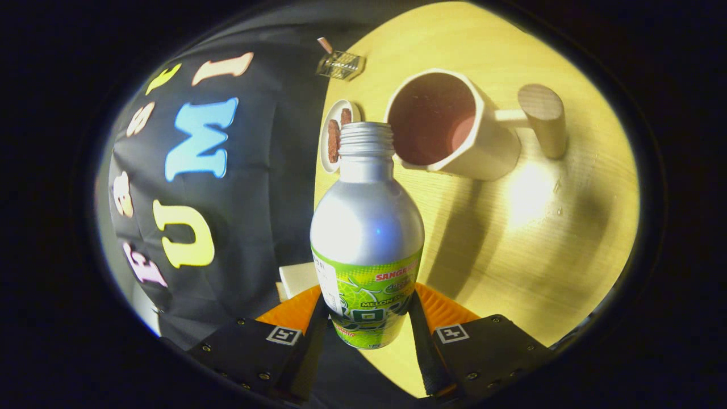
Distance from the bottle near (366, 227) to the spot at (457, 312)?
83 mm.

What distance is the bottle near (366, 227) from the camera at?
79 mm.

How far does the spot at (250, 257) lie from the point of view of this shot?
613 mm.

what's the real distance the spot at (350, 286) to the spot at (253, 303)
892 mm.

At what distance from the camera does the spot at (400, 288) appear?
93 mm.

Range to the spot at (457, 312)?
88 mm.

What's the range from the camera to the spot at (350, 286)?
87 mm.

